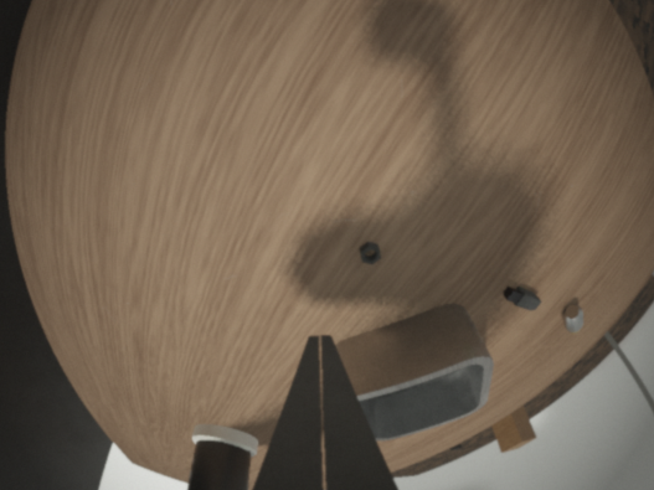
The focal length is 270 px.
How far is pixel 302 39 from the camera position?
82 mm

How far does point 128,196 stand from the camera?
11.1 centimetres

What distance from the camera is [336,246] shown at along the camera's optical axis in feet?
0.429

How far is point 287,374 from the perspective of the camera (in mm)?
188

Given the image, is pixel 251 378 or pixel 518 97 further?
pixel 251 378

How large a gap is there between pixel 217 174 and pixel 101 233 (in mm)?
92

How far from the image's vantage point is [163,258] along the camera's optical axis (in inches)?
5.17

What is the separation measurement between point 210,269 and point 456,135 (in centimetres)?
14.0

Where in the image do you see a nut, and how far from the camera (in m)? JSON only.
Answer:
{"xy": [371, 257], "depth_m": 0.132}

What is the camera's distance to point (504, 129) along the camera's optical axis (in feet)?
0.328

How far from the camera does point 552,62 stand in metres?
0.078

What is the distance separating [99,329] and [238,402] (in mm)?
149

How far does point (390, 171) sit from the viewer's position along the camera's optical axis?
112 mm

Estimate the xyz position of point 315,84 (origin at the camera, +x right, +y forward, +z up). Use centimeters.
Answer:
(-0.4, 9.3, 6.3)

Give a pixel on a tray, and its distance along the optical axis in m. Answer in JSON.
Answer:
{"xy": [415, 362], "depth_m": 0.131}

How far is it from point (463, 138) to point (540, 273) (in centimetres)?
12.1

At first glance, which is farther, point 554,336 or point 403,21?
point 554,336

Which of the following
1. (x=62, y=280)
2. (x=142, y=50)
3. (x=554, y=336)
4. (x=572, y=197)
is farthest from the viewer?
(x=554, y=336)

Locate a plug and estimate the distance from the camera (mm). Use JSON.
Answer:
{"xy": [521, 298], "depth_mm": 144}

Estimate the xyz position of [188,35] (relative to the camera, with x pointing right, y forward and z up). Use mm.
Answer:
(-58, 76, 88)
